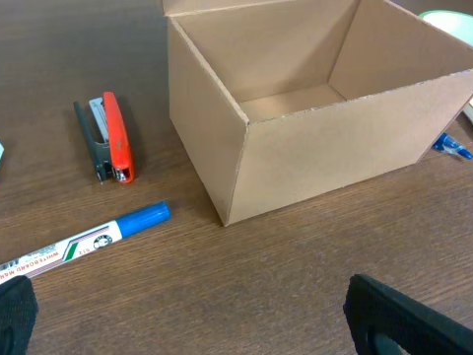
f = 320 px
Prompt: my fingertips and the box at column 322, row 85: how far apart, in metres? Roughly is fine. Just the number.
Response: 0.33

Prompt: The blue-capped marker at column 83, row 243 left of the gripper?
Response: Yep.

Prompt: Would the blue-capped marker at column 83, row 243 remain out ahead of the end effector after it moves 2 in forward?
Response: Yep.

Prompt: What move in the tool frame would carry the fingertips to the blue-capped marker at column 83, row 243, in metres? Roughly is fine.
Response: left: 0.08, down: 0.06, forward: 0.10

